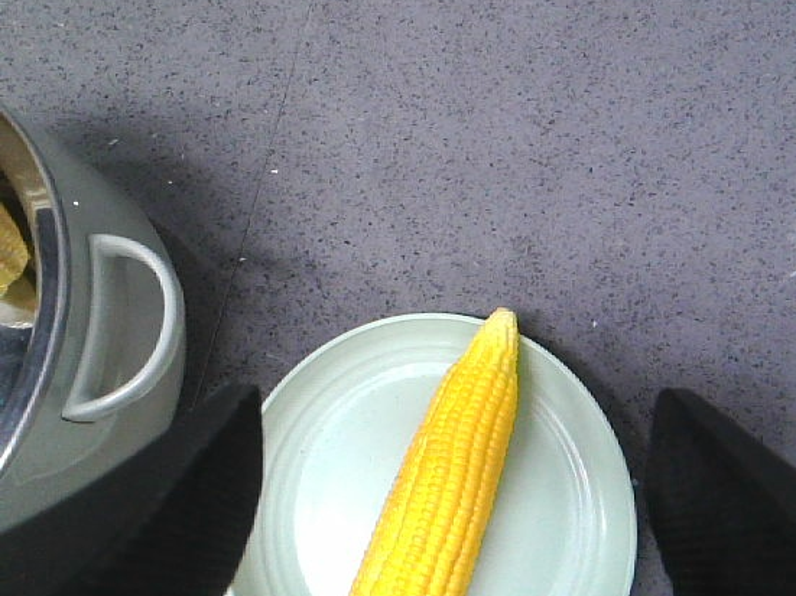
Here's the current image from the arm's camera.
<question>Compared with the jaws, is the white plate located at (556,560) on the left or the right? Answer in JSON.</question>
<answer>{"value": "right"}</answer>
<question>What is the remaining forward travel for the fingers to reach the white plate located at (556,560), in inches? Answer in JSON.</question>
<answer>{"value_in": 6.8}</answer>
